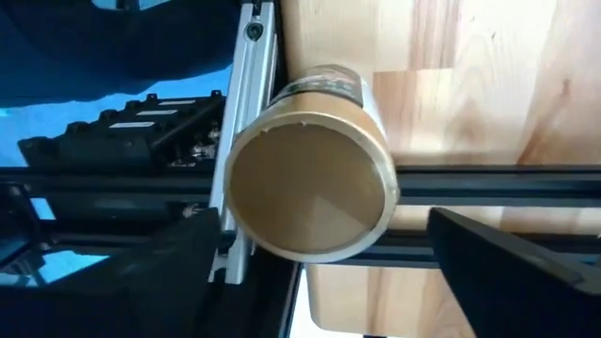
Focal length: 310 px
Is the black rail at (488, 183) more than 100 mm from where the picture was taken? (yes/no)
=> Yes
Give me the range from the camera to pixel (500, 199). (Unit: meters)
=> 0.189 m
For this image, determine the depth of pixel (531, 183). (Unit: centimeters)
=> 18.5 cm
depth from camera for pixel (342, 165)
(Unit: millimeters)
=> 98 mm
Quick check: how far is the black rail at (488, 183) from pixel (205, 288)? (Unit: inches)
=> 7.0 in
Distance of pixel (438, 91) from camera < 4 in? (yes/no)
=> No
